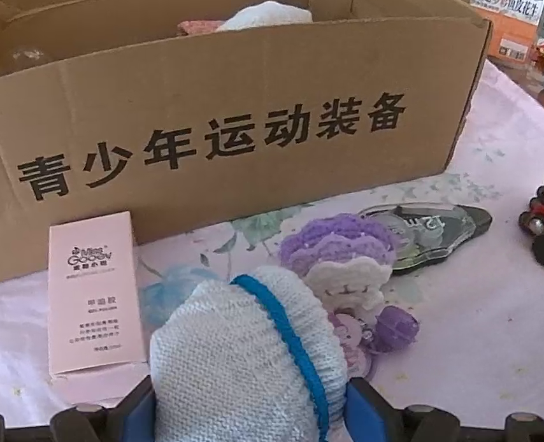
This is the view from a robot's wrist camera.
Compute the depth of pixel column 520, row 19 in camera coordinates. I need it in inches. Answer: 15.4 in
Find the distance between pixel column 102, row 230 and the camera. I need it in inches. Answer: 7.9 in
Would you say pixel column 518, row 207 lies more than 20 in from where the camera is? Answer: no
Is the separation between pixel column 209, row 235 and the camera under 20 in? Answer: yes
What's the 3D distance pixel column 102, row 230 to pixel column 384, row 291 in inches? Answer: 5.3 in
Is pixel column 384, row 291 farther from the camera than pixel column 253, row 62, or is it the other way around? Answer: pixel column 384, row 291
